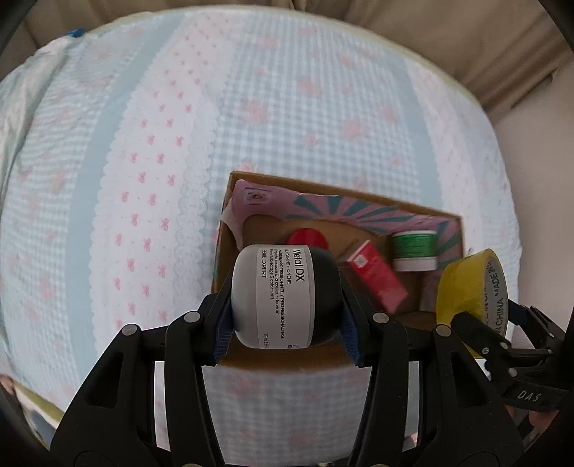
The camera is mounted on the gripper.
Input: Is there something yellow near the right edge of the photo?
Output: Yes, there is a yellow object near the right edge.
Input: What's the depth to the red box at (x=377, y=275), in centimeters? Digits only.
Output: 26.3
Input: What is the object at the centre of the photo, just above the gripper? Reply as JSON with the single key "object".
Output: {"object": "grey and black jar"}
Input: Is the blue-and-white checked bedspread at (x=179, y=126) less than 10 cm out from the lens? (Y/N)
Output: N
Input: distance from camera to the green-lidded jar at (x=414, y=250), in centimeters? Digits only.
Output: 26.3
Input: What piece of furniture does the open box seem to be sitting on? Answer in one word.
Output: Bed
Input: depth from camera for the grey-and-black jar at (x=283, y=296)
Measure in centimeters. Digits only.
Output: 8.6
